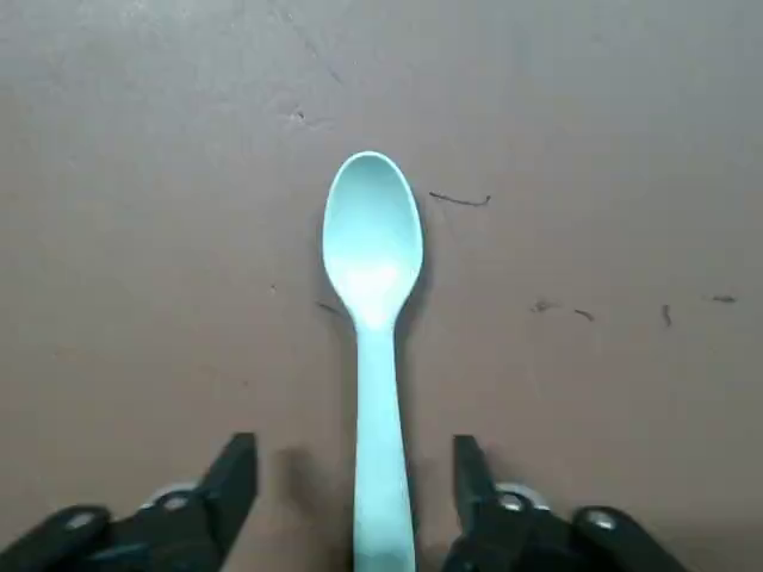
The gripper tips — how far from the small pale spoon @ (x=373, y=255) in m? 0.066 meters.
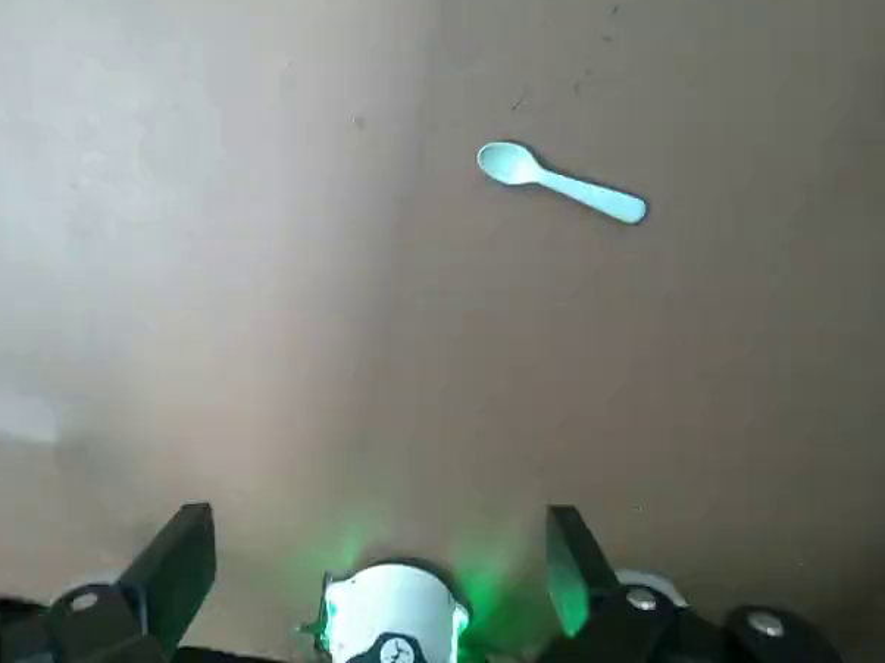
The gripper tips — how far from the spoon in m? 0.409 meters.
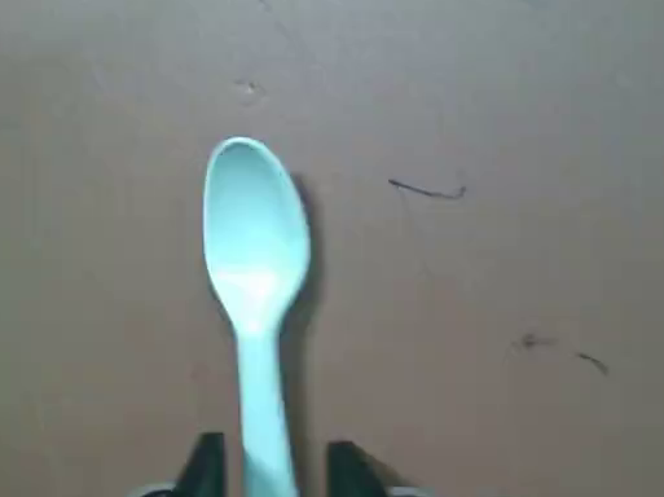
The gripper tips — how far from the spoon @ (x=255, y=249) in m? 0.065 meters.
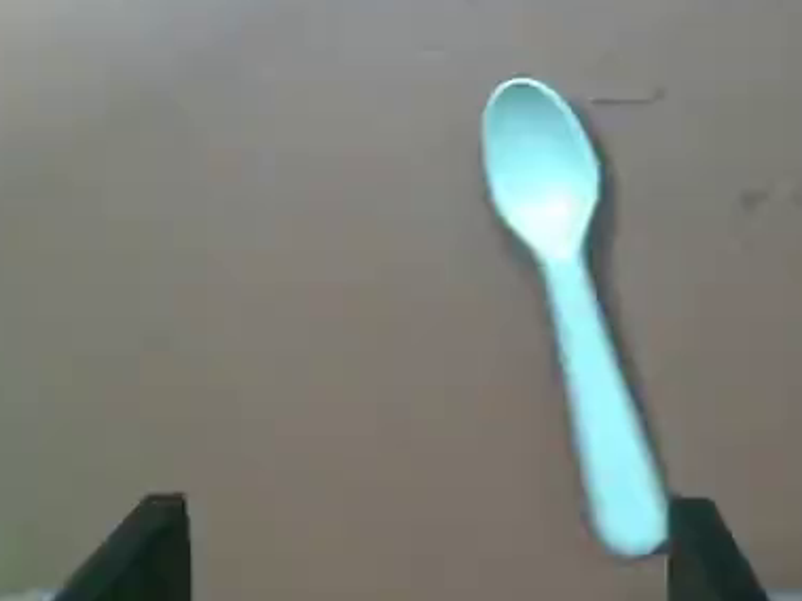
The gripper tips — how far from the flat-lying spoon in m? 0.126 meters.
